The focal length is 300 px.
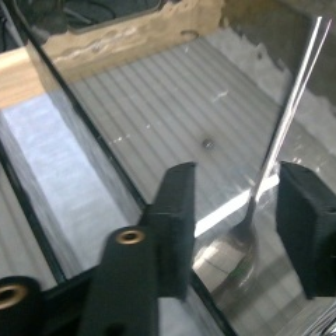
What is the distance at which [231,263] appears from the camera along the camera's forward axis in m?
0.174

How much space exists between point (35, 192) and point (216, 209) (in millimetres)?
113

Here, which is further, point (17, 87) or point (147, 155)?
point (17, 87)

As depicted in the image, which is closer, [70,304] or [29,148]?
[70,304]

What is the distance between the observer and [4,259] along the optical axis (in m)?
0.179

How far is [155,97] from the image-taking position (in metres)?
0.249

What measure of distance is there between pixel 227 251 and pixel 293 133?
0.108 meters

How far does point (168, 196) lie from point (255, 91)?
194 millimetres

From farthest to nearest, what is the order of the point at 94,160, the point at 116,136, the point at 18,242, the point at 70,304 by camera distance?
the point at 116,136 → the point at 94,160 → the point at 18,242 → the point at 70,304

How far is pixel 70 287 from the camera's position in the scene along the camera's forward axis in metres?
0.067

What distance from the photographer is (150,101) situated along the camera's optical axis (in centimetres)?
24.7

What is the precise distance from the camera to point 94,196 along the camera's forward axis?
20.1 cm

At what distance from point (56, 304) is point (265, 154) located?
18.1 centimetres

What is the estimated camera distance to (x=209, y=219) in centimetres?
19.0

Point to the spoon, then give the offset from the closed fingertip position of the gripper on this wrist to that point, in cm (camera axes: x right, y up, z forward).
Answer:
(292, 105), offset (7.7, 5.9, 12.8)

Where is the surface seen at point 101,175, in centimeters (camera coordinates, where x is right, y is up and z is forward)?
(-4.3, -0.5, 20.8)

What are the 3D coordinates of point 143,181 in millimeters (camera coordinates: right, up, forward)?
(-16, -9, 207)

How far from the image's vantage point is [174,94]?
0.250 meters
